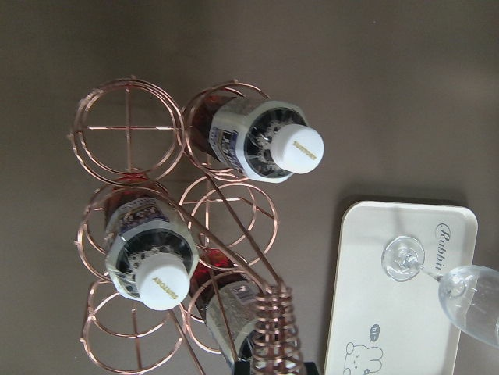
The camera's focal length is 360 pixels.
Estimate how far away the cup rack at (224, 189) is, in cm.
46.1
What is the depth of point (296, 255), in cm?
51.1
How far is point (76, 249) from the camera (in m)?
0.454
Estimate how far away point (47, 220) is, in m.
0.442
